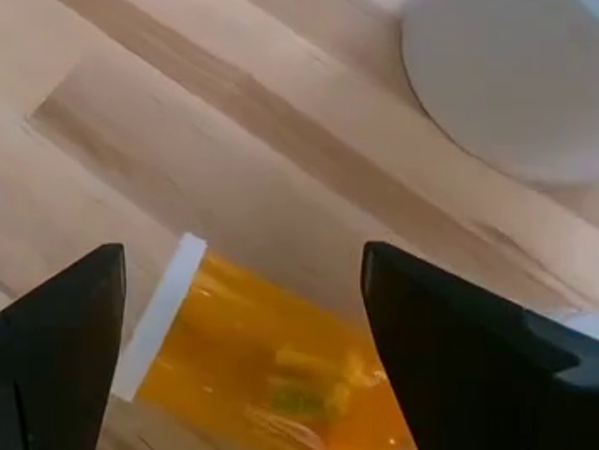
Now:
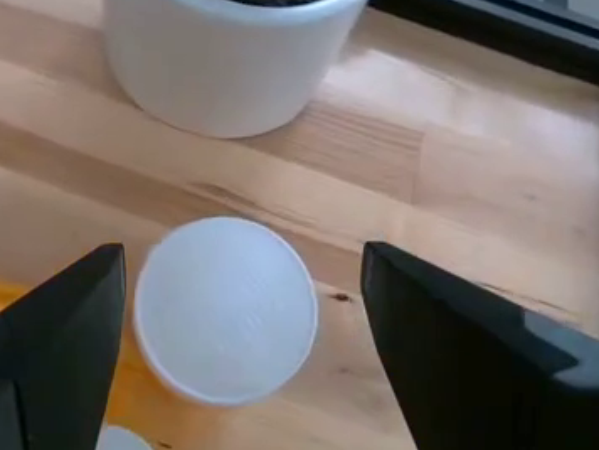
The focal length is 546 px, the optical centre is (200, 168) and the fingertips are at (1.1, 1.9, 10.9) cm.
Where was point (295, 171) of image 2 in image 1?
[595, 237]
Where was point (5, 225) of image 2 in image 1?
[267, 214]
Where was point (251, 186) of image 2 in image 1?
[540, 242]
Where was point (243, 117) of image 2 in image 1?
[556, 160]
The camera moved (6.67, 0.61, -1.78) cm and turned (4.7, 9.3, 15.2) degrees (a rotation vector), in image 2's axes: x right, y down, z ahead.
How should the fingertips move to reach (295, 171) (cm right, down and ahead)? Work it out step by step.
In image 1: (595, 237)
Lens distortion: small
Corrected for the turn = (595, 237) rotated by (-4.7, -9.3, -15.2) degrees = (485, 188)
Shift in x = 485 - 295 = 190 px
Pixels from centre = 485 - 200 = 285 px
Depth = (focal length * move right - pixels from centre * move ahead) / shift = (546 * 6.67 - 285 * (-1.78)) / 190 = (3641.82 - (-507.3)) / 190 = 4149.12 / 190 = 21.8 cm
Right of the camera = (x - centre x) * depth / focal length = (295 - 200) * 21.8 / 546 = 3.8 cm
Down from the camera = (y - centre y) * depth / focal length = (171 - 168) * 21.8 / 546 = 0.1 cm
Offset = (right, down, depth) - fingertips = (3.8, 0.1, 21.8) - (1.1, 1.9, 10.9) = (2.7, -1.8, 10.9) cm
Between the fingers? no
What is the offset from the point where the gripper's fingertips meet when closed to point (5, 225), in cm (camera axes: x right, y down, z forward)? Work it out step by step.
In image 1: (267, 214)
Lens distortion: small
Corrected for the turn = (267, 214) rotated by (-4.7, -9.3, -15.2) degrees = (195, 251)
Shift in x = 195 - 5 = 190 px
Pixels from centre = 195 - 200 = -5 px
Depth = (focal length * move right - pixels from centre * move ahead) / shift = (546 * 6.67 - (-5) * (-1.78)) / 190 = (3641.82 - 8.9) / 190 = 3632.92 / 190 = 19.1 cm
Right of the camera = (x - centre x) * depth / focal length = (5 - 200) * 19.1 / 546 = -6.8 cm
Down from the camera = (y - centre y) * depth / focal length = (225 - 168) * 19.1 / 546 = 2.0 cm
Offset = (right, down, depth) - fingertips = (-6.8, 2.0, 19.1) - (1.1, 1.9, 10.9) = (-7.9, 0.1, 8.2) cm
Between the fingers? no
